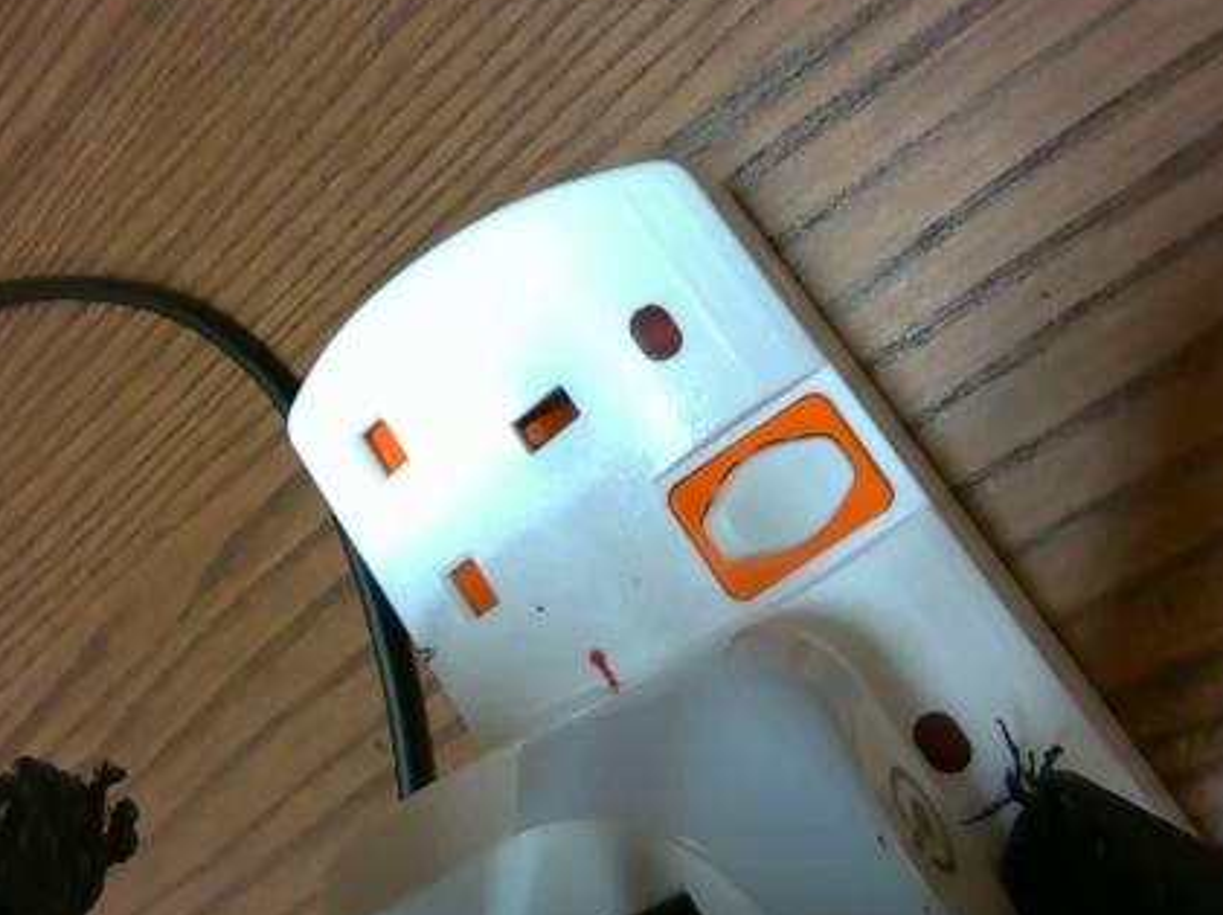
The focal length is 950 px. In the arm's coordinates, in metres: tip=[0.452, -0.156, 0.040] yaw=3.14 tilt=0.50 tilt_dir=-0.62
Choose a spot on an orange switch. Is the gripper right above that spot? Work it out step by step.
Orange switch: at (777, 498)
Going straight down, the gripper lands at: (561, 818)
Error right in the picture ≈ 0.015 m
Error up in the picture ≈ 0.030 m
Picture right, in the arm's axes = (cos(yaw), sin(yaw)) = (cos(3.14), sin(3.14)) = (-1.000, 0.002)
Picture up, in the arm's axes = (-sin(yaw), cos(yaw)) = (-0.002, -1.000)
Move = error right * picture right + error up * picture up = 0.015 * (-1.000, 0.002) + 0.030 * (-0.002, -1.000) = (-0.015, -0.030) m
New position = tip + move = (0.452, -0.156) + (-0.015, -0.030) = (0.437, -0.186) m
Distance to move = sqrt((-0.015)^2 + (-0.030)^2) = 0.034 m
Lined up (within 0.02 m)? 0.034 >= 0.02, so no
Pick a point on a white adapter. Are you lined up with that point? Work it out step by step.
White adapter: at (631, 884)
Going straight down, the gripper lands at: (561, 818)
Error right in the picture ≈ 0.011 m
Error up in the picture ≈ 0.001 m
Picture right, in the arm's axes = (cos(yaw), sin(yaw)) = (cos(3.14), sin(3.14)) = (-1.000, 0.002)
Picture up, in the arm's axes = (-sin(yaw), cos(yaw)) = (-0.002, -1.000)
Move = error right * picture right + error up * picture up = 0.011 * (-1.000, 0.002) + 0.001 * (-0.002, -1.000) = (-0.011, -0.001) m
New position = tip + move = (0.452, -0.156) + (-0.011, -0.001) = (0.441, -0.157) m
Distance to move = sqrt((-0.011)^2 + (-0.001)^2) = 0.011 m
Lined up (within 0.02 m)? 0.011 < 0.02, so yes
